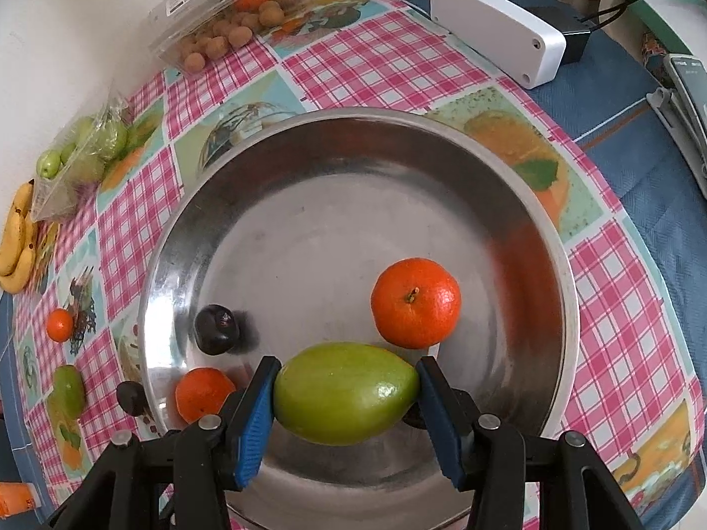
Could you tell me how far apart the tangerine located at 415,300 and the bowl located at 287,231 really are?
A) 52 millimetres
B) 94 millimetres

B) 94 millimetres

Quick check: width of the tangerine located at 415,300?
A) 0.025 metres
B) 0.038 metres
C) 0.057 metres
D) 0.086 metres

B) 0.038 metres

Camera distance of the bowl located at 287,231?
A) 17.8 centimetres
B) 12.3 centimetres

A) 17.8 centimetres

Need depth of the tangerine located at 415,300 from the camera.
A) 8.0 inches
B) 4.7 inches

B) 4.7 inches

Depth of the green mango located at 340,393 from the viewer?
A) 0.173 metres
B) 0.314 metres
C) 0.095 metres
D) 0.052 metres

C) 0.095 metres

